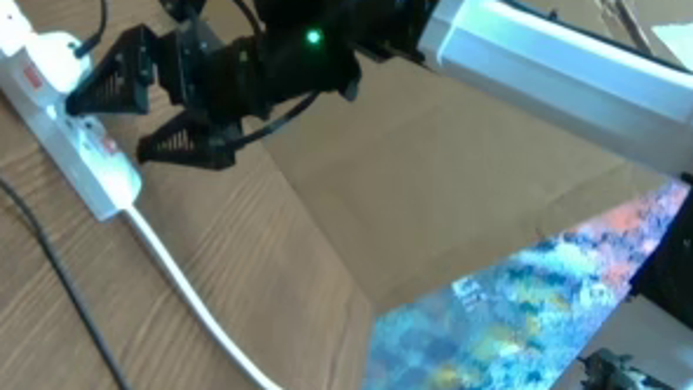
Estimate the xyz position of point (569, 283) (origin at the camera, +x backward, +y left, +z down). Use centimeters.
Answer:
(-102.2, -27.3, 10.7)

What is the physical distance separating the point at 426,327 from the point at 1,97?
26.79 inches

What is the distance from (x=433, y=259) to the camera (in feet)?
3.289

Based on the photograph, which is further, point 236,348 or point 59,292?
point 236,348

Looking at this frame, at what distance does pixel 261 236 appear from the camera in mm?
845

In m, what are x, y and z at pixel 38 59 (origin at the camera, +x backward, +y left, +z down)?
(-0.536, 0.229, -0.100)

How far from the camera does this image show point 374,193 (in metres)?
0.979

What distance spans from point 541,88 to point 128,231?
34.6cm

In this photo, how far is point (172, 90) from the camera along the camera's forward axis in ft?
1.775

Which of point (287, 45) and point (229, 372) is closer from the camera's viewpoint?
point (287, 45)

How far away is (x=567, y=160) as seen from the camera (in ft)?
3.050

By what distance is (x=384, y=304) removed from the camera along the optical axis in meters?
1.038

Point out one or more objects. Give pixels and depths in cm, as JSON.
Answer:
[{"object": "strip", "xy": [50, 113], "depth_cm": 56.4}]

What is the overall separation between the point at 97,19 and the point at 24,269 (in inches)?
13.72

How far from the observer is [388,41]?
0.512 m

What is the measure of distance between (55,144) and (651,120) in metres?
0.416

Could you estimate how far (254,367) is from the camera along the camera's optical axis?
0.706 metres
